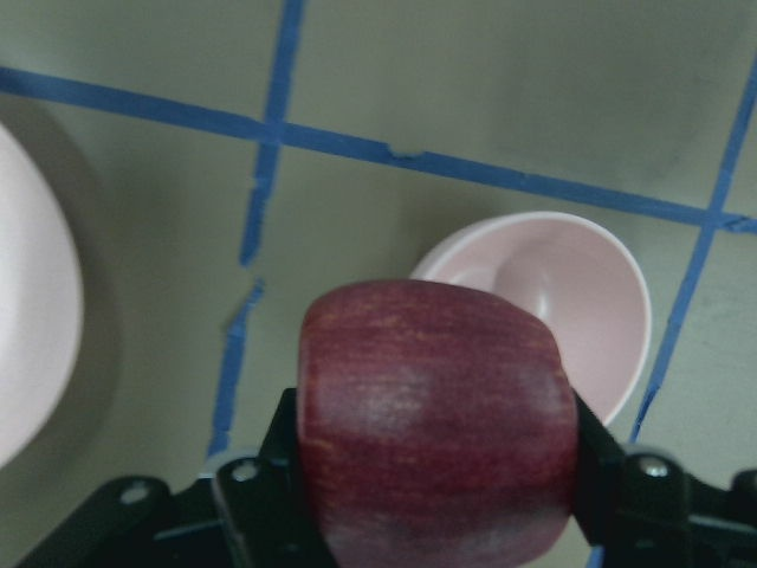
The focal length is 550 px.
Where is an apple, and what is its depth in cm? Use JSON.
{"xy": [438, 420], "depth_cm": 11.8}
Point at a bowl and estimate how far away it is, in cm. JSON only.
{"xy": [552, 263], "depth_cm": 27.9}
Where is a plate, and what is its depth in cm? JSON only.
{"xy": [40, 275], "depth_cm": 22.8}
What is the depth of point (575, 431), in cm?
12.6
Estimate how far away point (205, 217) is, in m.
0.250
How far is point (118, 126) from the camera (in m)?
0.233
